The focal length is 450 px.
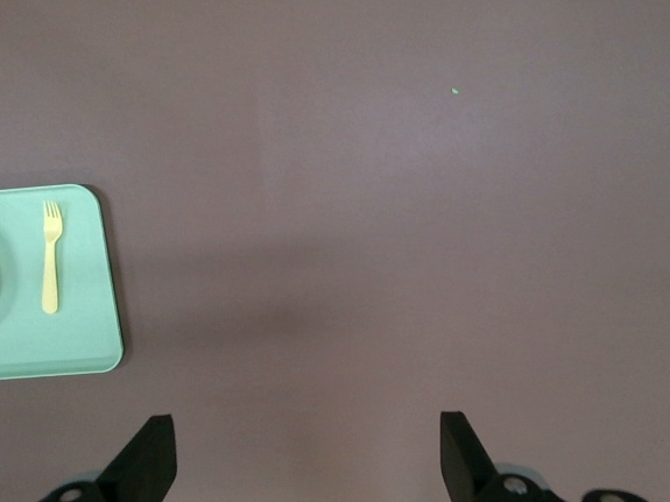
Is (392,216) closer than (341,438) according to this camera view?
Yes

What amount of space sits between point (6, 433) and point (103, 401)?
0.541 feet

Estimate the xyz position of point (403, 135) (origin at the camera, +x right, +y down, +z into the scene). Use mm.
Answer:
(88, -148, 580)

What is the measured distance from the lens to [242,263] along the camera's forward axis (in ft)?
2.025

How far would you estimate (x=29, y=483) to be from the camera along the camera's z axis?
69.1 cm

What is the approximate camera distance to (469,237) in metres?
0.600

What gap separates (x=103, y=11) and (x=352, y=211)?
402mm

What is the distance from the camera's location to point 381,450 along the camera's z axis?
0.660 meters

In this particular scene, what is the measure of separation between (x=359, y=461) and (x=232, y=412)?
0.663 ft

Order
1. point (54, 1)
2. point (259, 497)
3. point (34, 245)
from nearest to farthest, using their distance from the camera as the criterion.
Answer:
point (54, 1) → point (34, 245) → point (259, 497)

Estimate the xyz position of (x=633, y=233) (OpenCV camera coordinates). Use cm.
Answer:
(39.6, -2.3, 59.1)

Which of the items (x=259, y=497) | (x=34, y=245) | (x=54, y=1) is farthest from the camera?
(x=259, y=497)

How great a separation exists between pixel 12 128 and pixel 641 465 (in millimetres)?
999

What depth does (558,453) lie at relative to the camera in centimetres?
65.0

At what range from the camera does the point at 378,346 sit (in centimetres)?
63.1

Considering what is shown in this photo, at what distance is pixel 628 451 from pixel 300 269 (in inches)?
21.57

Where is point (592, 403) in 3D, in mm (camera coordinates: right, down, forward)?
(369, 219, 635)

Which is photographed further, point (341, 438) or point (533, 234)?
point (341, 438)

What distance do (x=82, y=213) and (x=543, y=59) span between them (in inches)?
24.83

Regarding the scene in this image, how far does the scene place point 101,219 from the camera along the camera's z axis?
2.002 feet

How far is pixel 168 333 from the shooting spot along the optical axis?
639mm

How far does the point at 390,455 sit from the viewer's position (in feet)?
2.168
